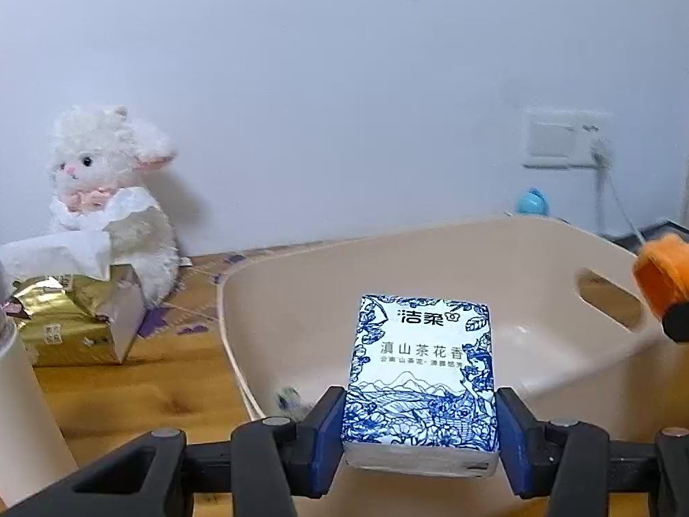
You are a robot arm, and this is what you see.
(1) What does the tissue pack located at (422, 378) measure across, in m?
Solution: 0.043 m wide.
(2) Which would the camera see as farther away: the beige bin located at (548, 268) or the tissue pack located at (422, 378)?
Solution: Probably the beige bin.
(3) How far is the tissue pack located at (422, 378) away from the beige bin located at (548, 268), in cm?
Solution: I'd say 33.0 cm.
